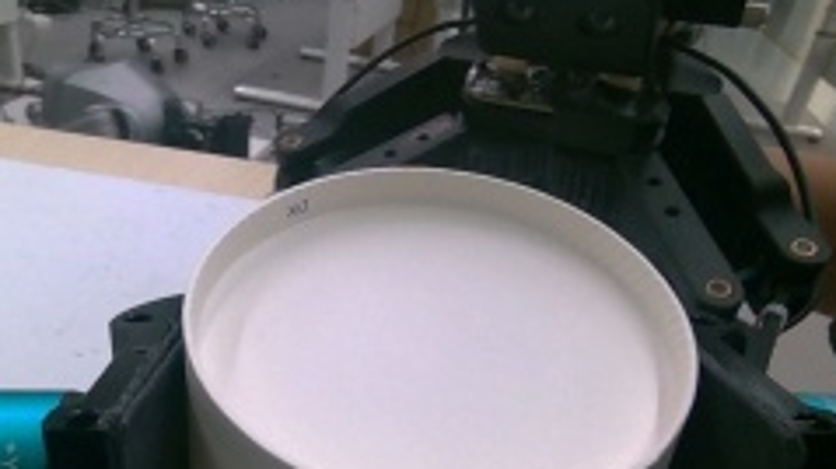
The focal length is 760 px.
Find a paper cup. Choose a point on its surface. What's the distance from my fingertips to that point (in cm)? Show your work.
Where the fingertips would meet: pixel (407, 392), depth ≈ 11.4 cm
Paper cup: pixel (442, 362), depth ≈ 8.8 cm
Forward = object depth − fingertip depth = 8.8 − 11.4 = -2.6 cm
Right of the fingertips ≈ 0.2 cm
Down from the fingertips ≈ -0.5 cm
Total distance = √(forward² + right² + down²) = √((-2.6)² + 0.2² + (-0.5)²) = 2.7 cm
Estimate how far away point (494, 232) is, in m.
0.106
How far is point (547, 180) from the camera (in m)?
0.186
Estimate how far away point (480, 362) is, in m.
0.088
